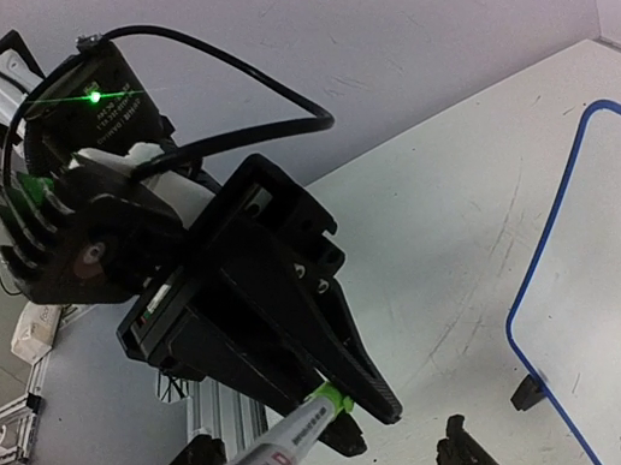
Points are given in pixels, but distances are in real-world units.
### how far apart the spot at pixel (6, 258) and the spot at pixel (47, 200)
1.8 centimetres

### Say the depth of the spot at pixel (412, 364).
37.3 centimetres

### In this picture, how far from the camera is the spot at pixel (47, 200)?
8.4 centimetres

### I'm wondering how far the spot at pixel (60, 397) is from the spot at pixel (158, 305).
66.5 centimetres

